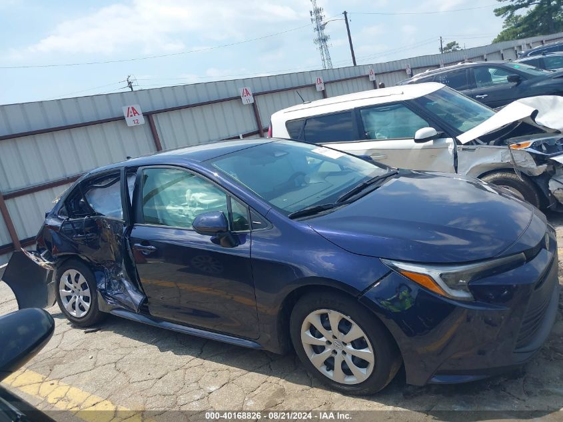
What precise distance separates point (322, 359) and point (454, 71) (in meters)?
9.67

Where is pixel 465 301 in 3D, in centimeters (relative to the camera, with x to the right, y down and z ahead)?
(97, 48, 256)

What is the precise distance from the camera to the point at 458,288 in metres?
2.59

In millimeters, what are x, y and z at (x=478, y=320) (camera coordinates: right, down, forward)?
(1028, 570, 2539)

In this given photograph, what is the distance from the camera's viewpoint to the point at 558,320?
3344 mm

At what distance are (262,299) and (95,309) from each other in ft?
7.41

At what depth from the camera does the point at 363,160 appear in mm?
4348

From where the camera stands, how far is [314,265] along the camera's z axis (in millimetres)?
2885

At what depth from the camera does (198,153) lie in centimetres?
400

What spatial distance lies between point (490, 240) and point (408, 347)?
0.77 metres

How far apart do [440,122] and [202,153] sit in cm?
311

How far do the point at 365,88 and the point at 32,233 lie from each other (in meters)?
14.0

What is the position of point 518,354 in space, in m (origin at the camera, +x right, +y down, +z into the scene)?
(1.27, 0.77, 2.62)

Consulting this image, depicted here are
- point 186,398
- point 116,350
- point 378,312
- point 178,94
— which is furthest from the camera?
point 178,94

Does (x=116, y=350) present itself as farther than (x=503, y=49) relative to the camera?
No

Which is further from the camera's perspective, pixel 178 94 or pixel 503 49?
pixel 503 49

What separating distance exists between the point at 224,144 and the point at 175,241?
1.08m

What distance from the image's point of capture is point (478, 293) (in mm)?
2566

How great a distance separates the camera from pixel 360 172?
13.2 feet

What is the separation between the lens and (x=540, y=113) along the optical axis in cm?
546

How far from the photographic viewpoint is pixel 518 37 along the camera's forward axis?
56.5 meters

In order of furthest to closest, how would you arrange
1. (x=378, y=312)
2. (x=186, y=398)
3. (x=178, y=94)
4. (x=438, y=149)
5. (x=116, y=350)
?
(x=178, y=94), (x=438, y=149), (x=116, y=350), (x=186, y=398), (x=378, y=312)
